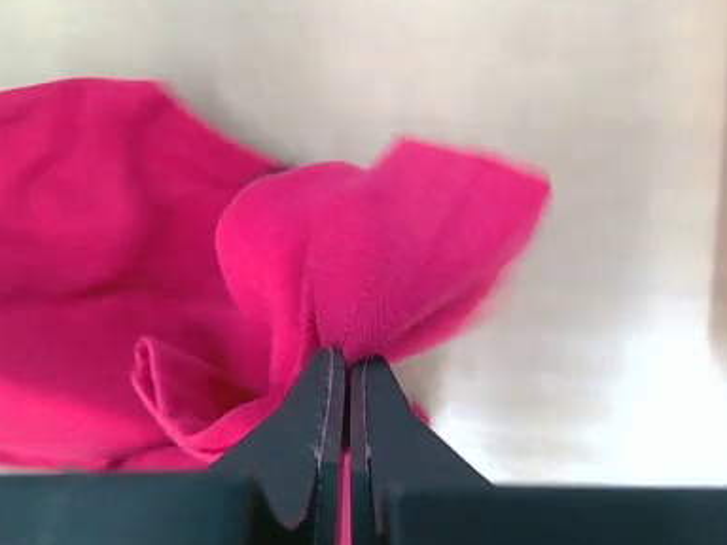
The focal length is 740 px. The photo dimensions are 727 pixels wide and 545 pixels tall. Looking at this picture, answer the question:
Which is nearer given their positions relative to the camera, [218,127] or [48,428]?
[48,428]

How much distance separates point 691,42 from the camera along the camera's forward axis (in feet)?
1.219

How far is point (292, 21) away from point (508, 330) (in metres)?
0.204

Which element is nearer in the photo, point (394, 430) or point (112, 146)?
point (394, 430)

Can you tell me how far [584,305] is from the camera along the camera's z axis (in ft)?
1.217

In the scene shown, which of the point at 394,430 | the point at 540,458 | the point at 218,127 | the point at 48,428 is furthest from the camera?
the point at 218,127

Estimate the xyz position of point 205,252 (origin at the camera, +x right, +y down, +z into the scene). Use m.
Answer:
(-0.082, -0.010, 0.385)

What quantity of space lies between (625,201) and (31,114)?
31.6cm

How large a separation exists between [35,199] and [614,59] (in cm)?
30.9

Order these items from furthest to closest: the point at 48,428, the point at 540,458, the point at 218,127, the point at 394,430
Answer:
the point at 218,127 > the point at 540,458 > the point at 48,428 > the point at 394,430

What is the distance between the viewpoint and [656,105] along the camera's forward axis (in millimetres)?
372

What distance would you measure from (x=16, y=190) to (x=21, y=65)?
91 mm

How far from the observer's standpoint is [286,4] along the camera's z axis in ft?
1.341

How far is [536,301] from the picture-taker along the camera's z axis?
14.75 inches

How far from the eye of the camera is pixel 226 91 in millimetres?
411

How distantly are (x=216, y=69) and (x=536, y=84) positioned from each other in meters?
0.174

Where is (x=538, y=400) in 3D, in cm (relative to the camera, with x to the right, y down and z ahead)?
(8.8, 6.4, 37.1)

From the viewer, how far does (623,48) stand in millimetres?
377

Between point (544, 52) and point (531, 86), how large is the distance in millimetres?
19

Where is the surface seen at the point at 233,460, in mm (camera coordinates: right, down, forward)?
(-16, 23, 89)

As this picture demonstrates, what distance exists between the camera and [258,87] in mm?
408

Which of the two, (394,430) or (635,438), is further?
(635,438)

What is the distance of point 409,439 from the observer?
0.095 meters
